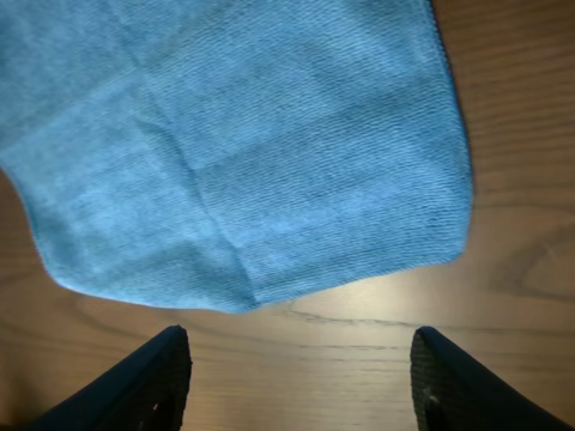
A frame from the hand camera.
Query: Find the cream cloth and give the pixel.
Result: This image doesn't seem to have a cream cloth in it.
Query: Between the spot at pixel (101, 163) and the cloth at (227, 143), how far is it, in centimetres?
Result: The spot at pixel (101, 163) lies at a distance from the cloth at (227, 143) of about 9.2 centimetres.
